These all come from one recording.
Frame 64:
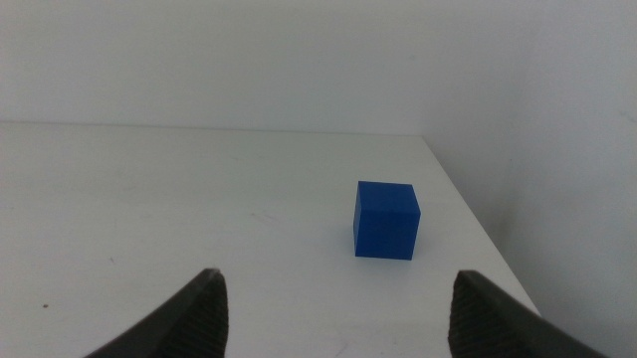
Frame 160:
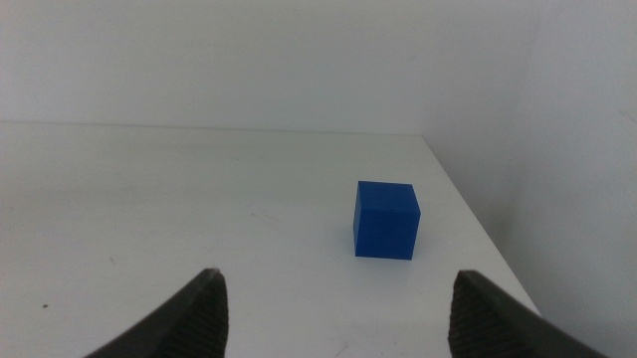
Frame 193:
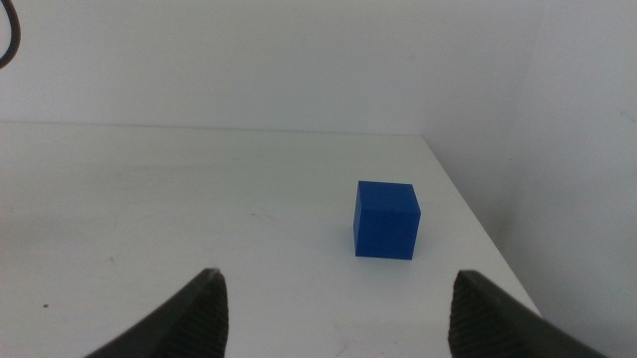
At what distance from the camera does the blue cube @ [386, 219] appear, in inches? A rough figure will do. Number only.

15

